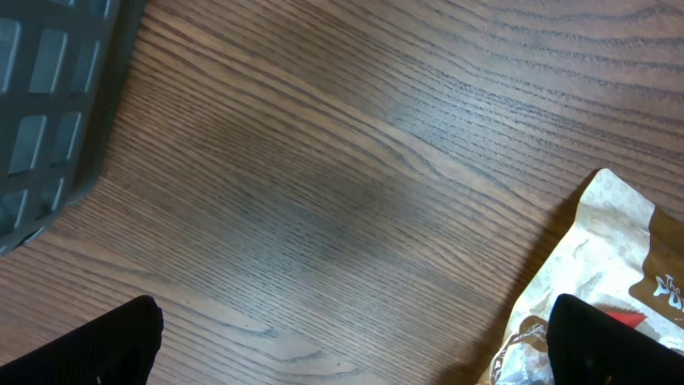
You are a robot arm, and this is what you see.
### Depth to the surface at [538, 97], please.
around 19.7cm

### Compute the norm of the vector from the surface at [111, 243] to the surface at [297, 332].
around 14.0cm

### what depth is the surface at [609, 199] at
around 20.3cm

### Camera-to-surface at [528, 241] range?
around 21.8cm

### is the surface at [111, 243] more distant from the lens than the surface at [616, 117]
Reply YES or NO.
YES

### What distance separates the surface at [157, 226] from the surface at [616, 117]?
around 28.8cm

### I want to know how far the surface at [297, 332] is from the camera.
around 24.3cm

